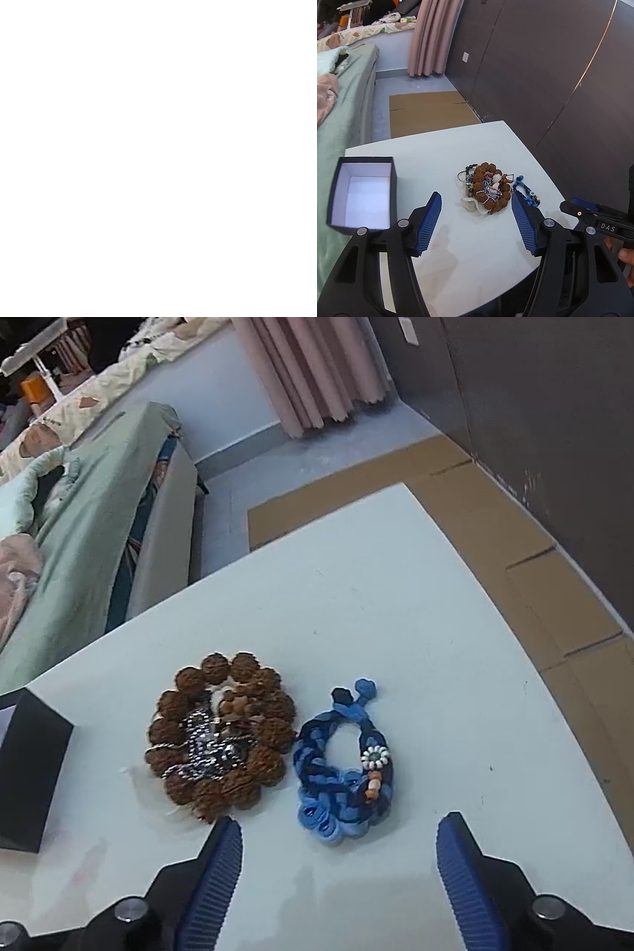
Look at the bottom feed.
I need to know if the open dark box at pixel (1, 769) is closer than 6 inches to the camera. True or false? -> False
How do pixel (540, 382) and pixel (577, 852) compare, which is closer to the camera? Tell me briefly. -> Pixel (577, 852) is closest.
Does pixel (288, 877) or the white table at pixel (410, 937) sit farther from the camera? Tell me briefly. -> Pixel (288, 877), it's more distant.
